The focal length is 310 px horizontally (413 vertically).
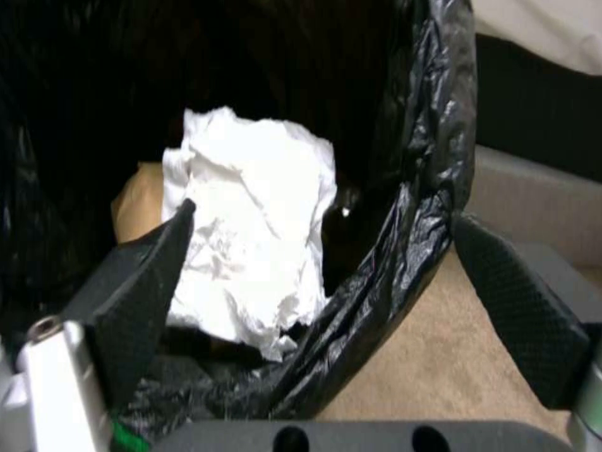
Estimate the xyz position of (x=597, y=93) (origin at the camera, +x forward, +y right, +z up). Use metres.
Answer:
(0.481, 0.469, 0.157)

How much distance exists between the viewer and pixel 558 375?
0.073m

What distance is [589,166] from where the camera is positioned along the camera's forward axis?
541 mm

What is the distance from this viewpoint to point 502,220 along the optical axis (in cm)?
59.7

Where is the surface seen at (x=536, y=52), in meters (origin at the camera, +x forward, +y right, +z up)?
(0.450, 0.350, 0.194)

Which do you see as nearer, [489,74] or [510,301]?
[510,301]

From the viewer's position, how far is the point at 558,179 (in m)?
0.543

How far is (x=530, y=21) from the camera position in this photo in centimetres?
42.1

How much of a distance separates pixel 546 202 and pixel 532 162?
73 millimetres

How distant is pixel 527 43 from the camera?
0.444 m

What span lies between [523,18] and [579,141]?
22.6 cm

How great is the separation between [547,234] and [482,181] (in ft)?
0.653

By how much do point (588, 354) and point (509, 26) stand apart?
0.490 meters

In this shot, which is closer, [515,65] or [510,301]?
[510,301]

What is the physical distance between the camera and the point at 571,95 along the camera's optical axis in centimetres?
48.5

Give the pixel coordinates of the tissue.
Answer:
(250,232)

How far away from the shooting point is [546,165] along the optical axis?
1.791 feet
